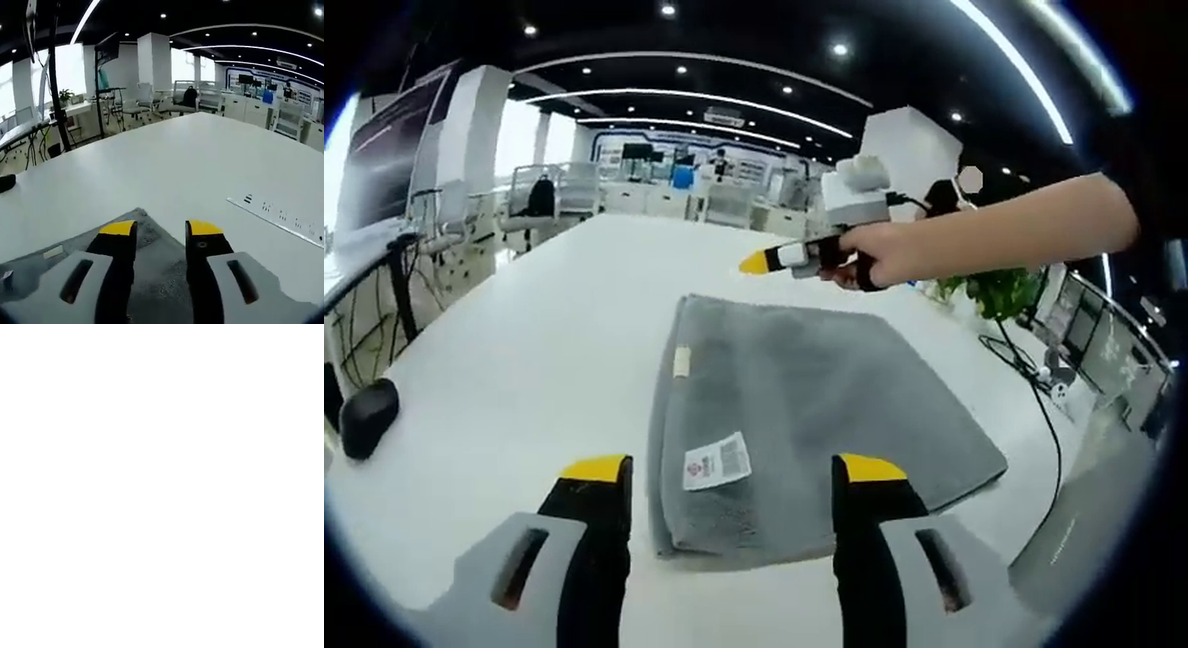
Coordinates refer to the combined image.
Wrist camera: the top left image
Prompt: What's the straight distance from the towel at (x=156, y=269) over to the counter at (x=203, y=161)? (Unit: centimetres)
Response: Taking depth into account, the towel at (x=156, y=269) and the counter at (x=203, y=161) are 27.3 centimetres apart.

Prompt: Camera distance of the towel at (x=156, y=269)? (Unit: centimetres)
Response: Measured from the camera, the towel at (x=156, y=269) is 13.5 centimetres away.

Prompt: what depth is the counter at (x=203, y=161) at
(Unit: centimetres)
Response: From the lens, the counter at (x=203, y=161) is about 34.9 centimetres away.

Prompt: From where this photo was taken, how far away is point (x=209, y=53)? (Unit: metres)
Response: The estimated depth of point (x=209, y=53) from the camera is 4.779 metres.

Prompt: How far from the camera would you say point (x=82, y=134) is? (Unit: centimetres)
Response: The range from the camera to point (x=82, y=134) is 276.6 centimetres.

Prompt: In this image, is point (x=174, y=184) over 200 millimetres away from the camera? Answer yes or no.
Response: Yes.

